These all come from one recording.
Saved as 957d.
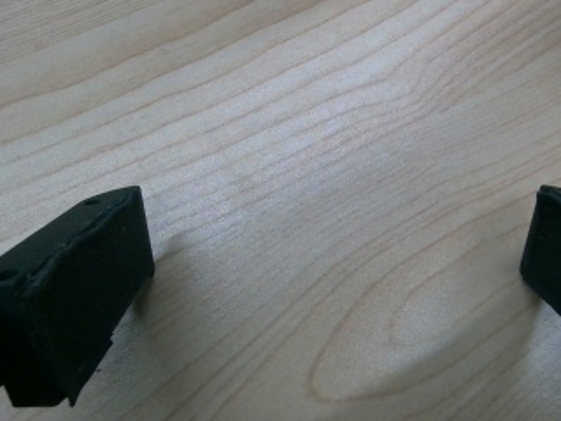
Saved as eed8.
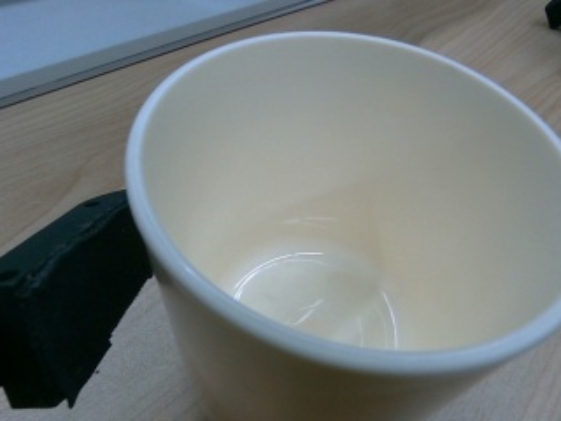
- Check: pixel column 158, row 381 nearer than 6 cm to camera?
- Nope
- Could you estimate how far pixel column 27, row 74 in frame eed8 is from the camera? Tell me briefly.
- Close to 20.4 cm.
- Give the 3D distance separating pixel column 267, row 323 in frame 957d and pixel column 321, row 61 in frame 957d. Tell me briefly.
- About 8.1 cm apart.
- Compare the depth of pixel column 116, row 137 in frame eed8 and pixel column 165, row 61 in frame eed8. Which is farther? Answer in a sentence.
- The more distant is pixel column 165, row 61 in frame eed8.
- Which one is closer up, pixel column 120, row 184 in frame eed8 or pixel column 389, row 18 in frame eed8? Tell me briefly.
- Closer: pixel column 120, row 184 in frame eed8
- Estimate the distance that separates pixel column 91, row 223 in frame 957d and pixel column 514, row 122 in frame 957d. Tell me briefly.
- 11.3 cm or so.
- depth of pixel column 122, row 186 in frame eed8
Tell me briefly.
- Estimated at 17.8 cm.
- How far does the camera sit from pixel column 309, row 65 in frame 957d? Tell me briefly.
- 11.9 cm, roughly.
